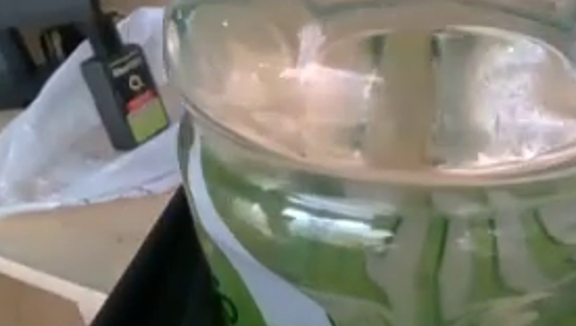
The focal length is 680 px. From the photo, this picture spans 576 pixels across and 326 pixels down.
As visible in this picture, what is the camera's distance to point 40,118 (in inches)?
29.02

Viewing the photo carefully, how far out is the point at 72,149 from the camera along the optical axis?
75.3 centimetres

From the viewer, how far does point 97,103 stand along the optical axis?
71.7cm

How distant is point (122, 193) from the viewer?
58.1 cm

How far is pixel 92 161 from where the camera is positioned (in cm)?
73.6

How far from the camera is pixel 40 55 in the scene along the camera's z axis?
117.9 centimetres

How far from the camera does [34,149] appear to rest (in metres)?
0.721

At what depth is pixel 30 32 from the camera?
1137 mm

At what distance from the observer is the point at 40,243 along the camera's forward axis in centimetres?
57.9
